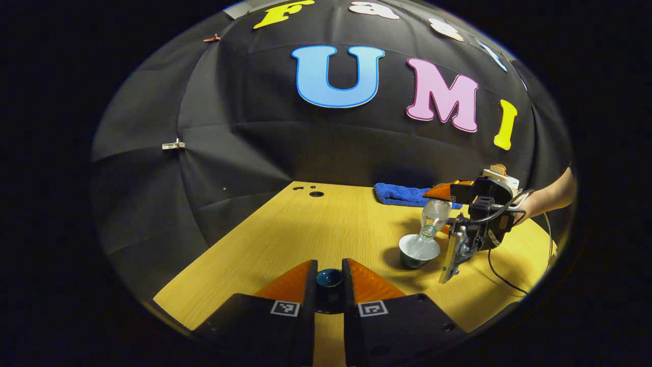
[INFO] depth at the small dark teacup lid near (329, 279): 98 mm.
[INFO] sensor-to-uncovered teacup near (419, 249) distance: 240 mm.
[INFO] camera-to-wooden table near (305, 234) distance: 357 mm.
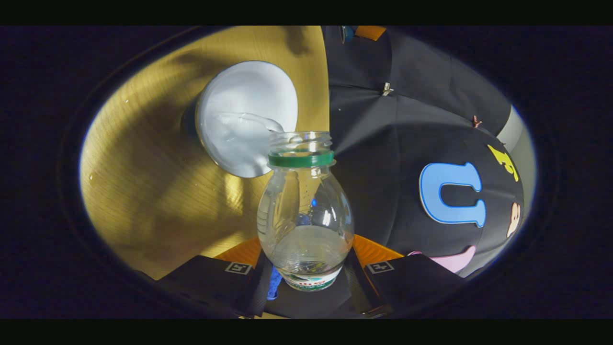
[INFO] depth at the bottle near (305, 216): 88 mm.
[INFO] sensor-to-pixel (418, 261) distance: 69 mm.
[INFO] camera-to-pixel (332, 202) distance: 91 mm.
